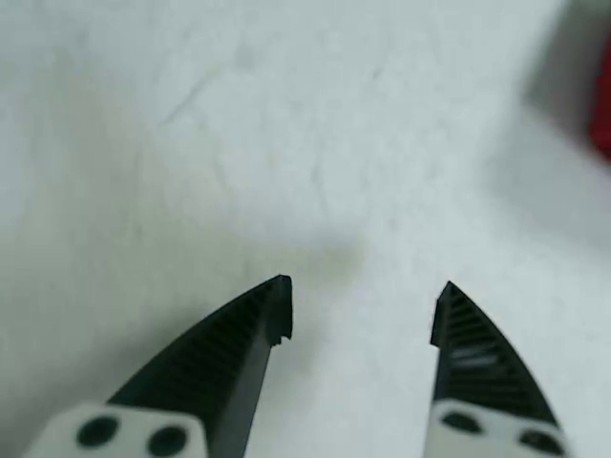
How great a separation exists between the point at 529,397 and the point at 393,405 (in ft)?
0.24

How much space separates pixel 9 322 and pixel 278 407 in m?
0.09

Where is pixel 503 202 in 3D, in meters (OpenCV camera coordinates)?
(0.078, -0.011, 0.178)

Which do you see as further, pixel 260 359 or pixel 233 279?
pixel 233 279

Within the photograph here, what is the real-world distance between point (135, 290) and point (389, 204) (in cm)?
9.8

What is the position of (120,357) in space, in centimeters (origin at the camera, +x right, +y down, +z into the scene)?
(-6.2, 4.1, 13.8)

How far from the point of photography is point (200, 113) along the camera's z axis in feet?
0.54

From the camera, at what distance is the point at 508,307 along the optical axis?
0.549 ft

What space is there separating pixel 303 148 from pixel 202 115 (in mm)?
40

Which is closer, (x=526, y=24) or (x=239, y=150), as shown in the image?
(x=239, y=150)

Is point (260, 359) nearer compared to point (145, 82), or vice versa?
point (260, 359)

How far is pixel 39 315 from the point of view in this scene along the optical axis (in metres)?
0.14

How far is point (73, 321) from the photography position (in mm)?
138

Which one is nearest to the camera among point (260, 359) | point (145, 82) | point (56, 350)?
point (260, 359)

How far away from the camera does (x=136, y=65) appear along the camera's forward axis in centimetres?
16.4

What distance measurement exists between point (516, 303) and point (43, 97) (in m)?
0.19

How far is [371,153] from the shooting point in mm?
173

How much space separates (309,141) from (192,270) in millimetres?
67

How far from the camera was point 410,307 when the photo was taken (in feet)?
0.53

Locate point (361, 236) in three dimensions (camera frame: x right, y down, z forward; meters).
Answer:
(0.017, 0.003, 0.164)

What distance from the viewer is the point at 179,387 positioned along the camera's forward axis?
0.09m

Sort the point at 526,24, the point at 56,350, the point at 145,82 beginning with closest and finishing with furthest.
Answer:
the point at 56,350
the point at 145,82
the point at 526,24

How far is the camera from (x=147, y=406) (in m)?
0.08
